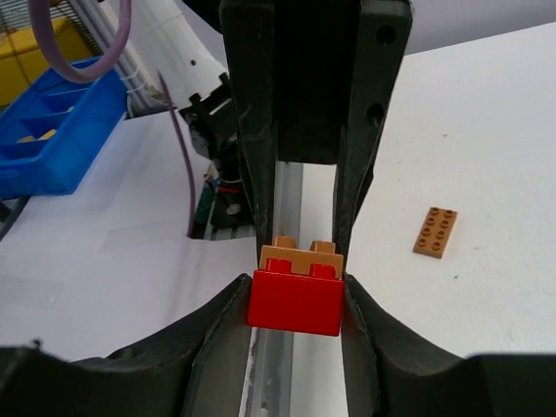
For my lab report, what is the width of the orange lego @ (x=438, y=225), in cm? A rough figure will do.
~3 centimeters
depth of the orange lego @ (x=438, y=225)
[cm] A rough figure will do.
~44 centimeters
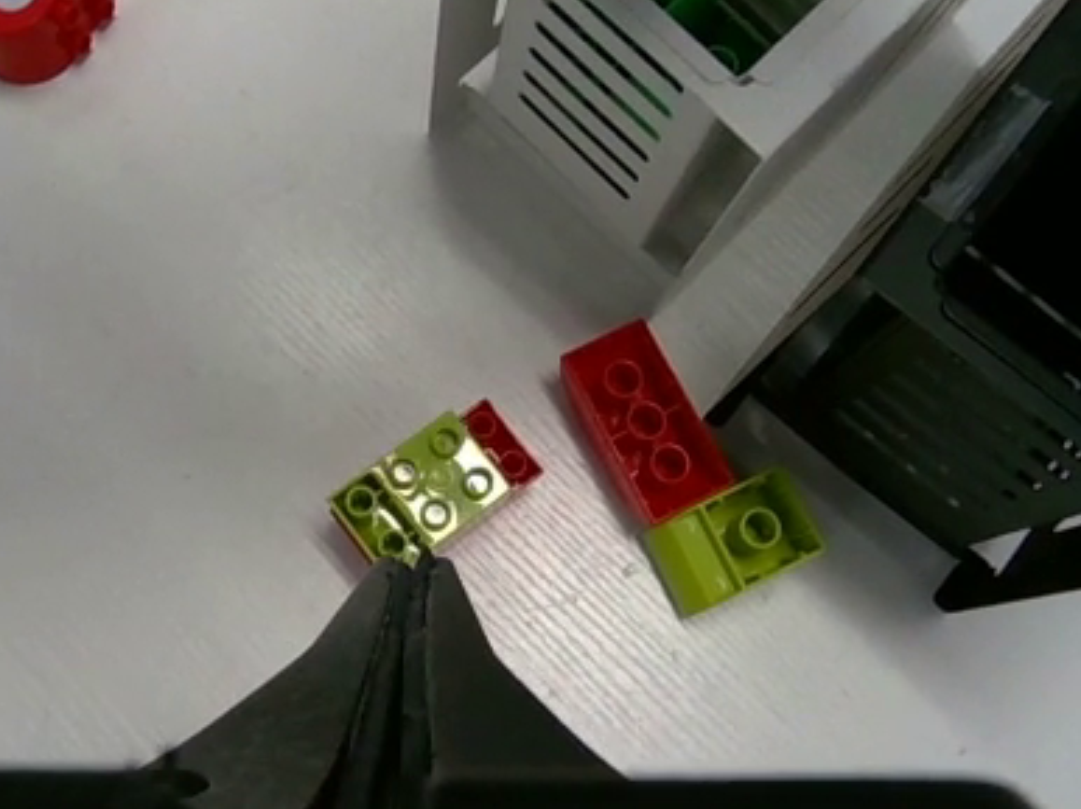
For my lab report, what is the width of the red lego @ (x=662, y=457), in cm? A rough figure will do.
~4 centimeters
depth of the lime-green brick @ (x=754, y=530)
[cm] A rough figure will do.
~37 centimeters
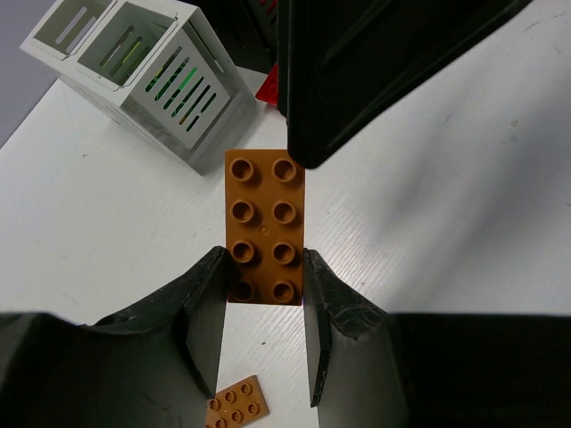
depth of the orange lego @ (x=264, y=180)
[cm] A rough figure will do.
~14 centimeters
